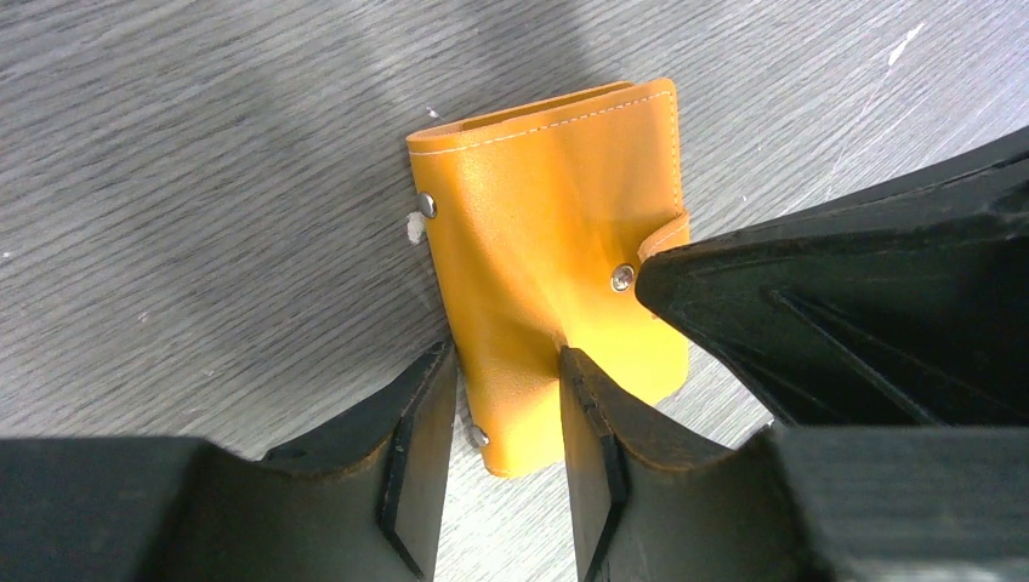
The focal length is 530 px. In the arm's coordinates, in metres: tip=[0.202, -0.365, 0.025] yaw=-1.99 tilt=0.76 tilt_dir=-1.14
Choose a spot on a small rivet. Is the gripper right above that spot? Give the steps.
Small rivet: pixel (623, 275)
Going straight down, the gripper lands at: (503, 356)
Offset right in the image: about 0.035 m
Offset up in the image: about 0.021 m
Image right, in the arm's axes = (cos(yaw), sin(yaw)) = (cos(-1.99), sin(-1.99)) = (-0.407, -0.913)
Image up, in the arm's axes = (-sin(yaw), cos(yaw)) = (0.913, -0.407)
Move = offset right * image right + offset up * image up = 0.035 * (-0.407, -0.913) + 0.021 * (0.913, -0.407) = (0.005, -0.041) m
Goal = tip + move = (0.202, -0.365) + (0.005, -0.041) = (0.207, -0.406) m
Length of the move = sqrt(0.005^2 + (-0.041)^2) = 0.041 m
Lined up (within 0.02 m)? 0.041 >= 0.02, so no
